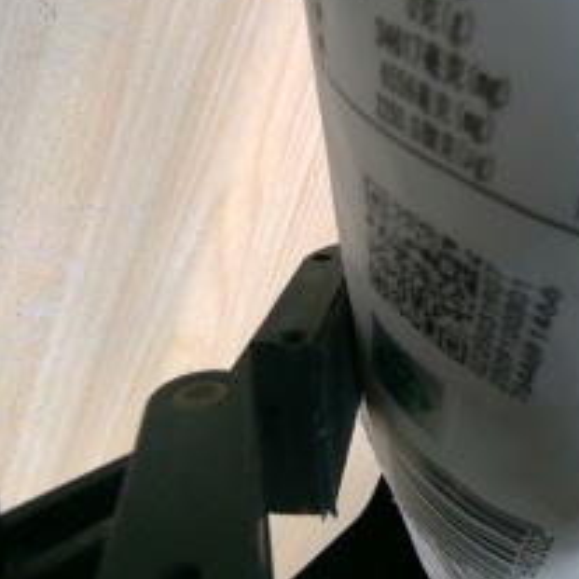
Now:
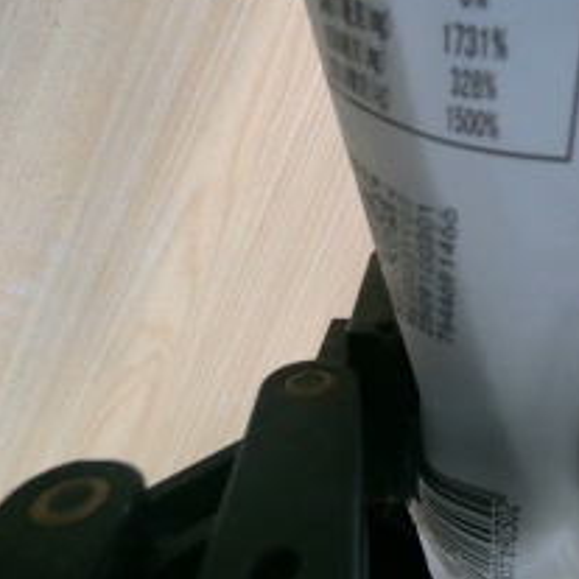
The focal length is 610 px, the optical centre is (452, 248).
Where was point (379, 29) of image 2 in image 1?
moved
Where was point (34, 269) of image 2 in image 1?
[52, 288]
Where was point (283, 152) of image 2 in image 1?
[309, 146]
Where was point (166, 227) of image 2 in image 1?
[190, 234]
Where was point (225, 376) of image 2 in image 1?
hidden
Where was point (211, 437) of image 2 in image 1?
hidden
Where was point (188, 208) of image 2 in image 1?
[213, 212]
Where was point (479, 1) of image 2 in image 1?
moved
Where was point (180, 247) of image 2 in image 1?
[207, 254]
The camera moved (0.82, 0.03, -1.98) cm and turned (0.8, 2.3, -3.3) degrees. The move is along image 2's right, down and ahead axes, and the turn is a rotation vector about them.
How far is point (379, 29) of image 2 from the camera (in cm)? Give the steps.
Match in image 1: it moved, so can't triangulate
Estimated depth ≈ 5.2 cm
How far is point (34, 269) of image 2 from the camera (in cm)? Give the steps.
Match in image 1: (52, 288)
Lens distortion: small
With the camera's turn undone = (52, 288) rotated by (-0.8, -2.3, 3.3) degrees = (14, 273)
Shift in x = 14 − 34 = -20 px
Pixels from centre = 14 − 452 = -438 px
Depth = (focal length × move right − pixels from centre × move ahead) / shift = (610 × 0.82 − (-438) × (-1.98)) / (-20) = (500.2 − 867.24) / (-20) = -367.04 / (-20) = 18.4 cm
